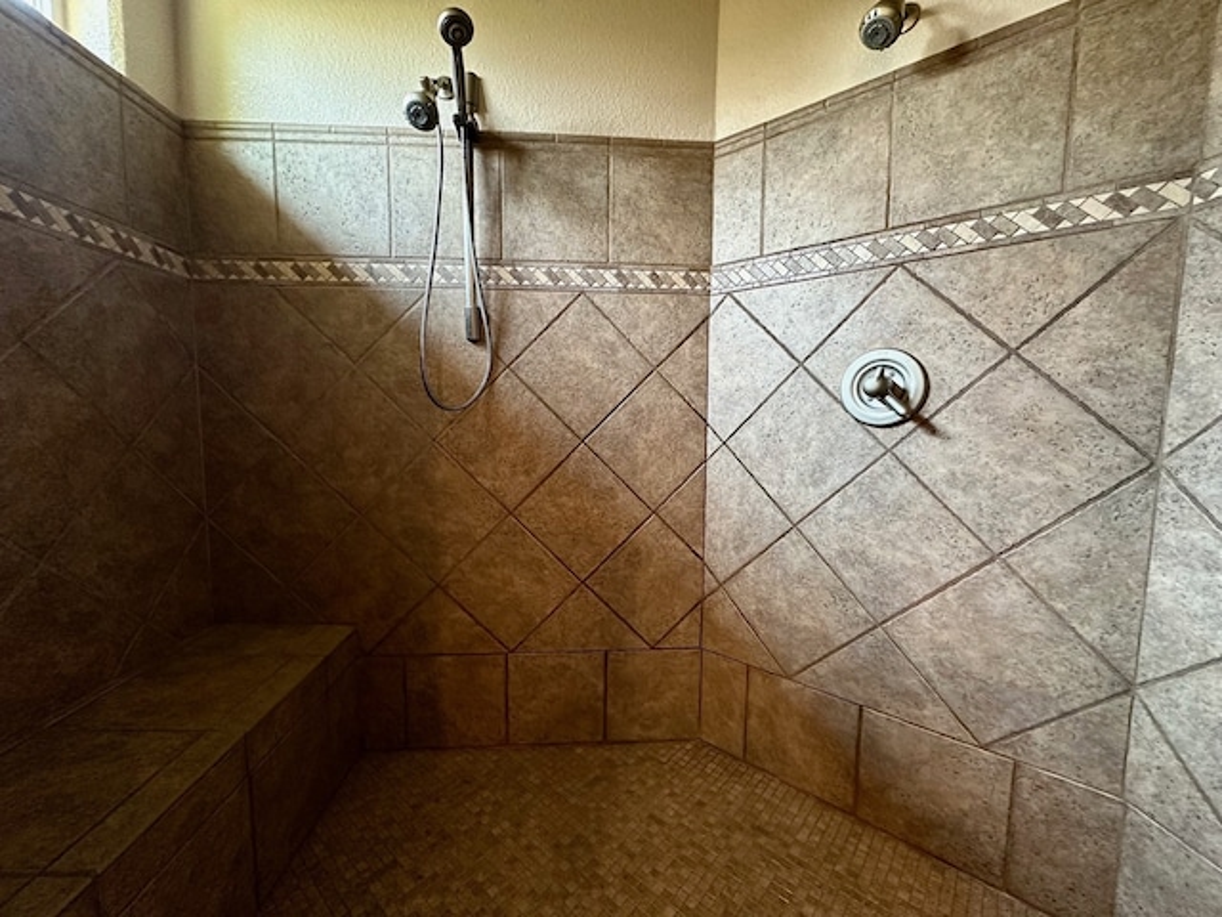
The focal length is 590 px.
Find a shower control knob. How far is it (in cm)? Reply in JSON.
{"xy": [884, 388], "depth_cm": 115.8}
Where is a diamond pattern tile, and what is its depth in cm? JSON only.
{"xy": [1016, 455], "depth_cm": 107.4}
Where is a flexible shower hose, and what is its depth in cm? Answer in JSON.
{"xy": [468, 270], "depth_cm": 137.2}
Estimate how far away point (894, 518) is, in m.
1.207
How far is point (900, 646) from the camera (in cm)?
121.7
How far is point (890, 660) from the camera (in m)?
1.232
